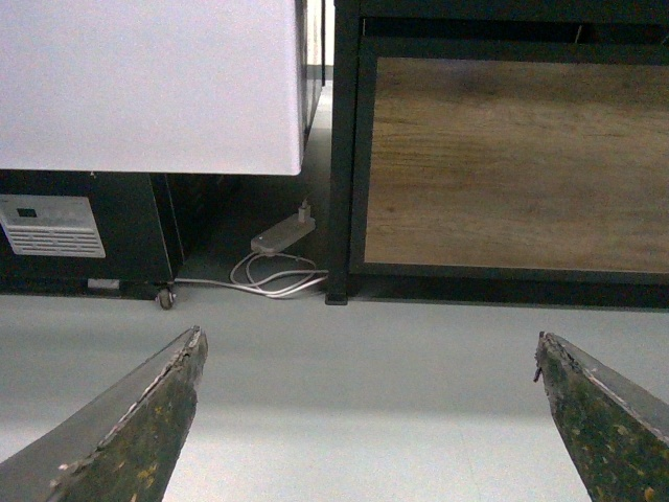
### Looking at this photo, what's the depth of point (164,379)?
7.8 cm

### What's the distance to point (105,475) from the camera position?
6.3 cm

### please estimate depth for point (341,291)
95.5 cm

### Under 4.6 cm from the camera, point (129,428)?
No

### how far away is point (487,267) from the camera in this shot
93.8 cm

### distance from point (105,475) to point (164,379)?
1.8 cm

